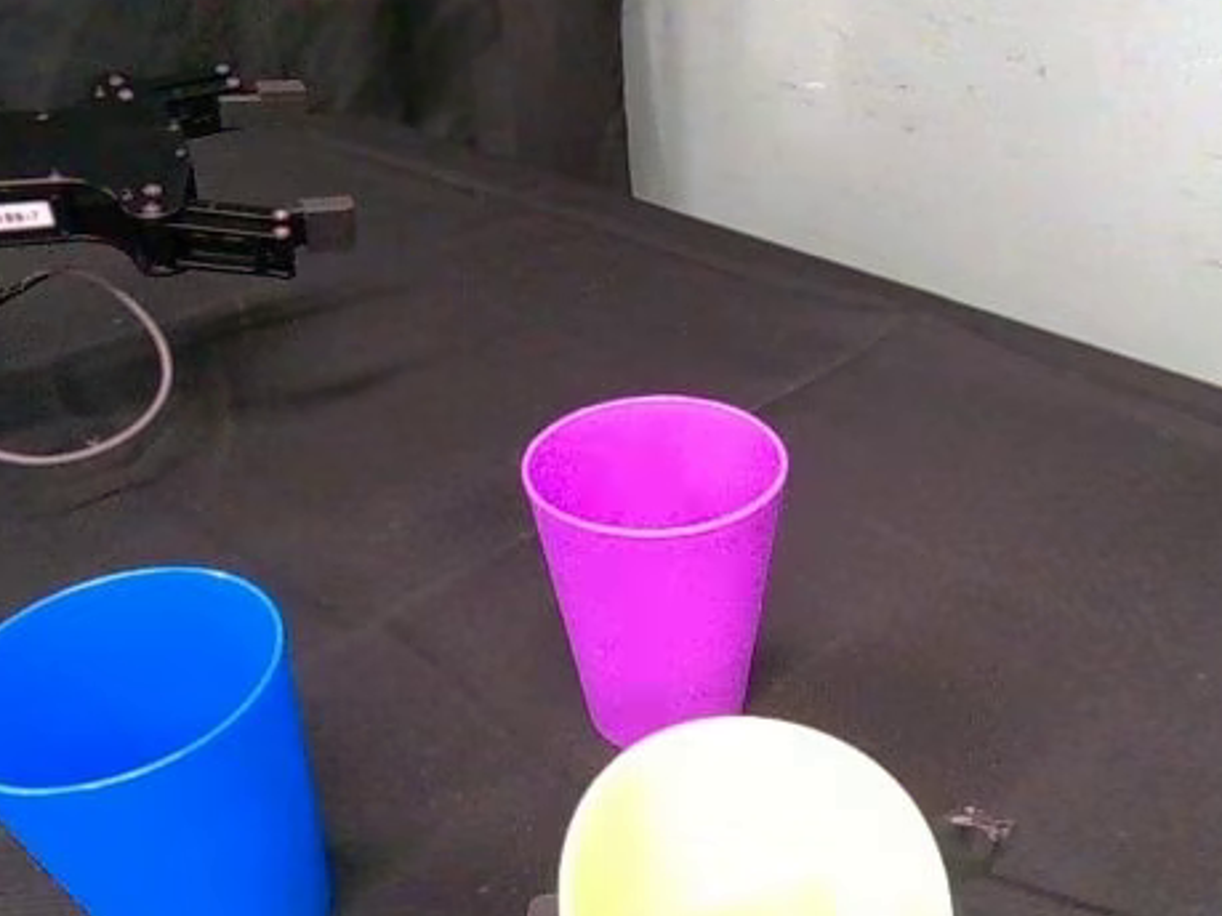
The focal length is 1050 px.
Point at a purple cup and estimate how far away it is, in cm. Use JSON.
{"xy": [656, 555], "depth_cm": 23.1}
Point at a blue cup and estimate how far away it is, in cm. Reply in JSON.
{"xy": [150, 768], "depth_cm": 17.5}
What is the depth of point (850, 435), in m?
0.420
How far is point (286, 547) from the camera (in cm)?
36.8
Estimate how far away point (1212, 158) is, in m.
0.642
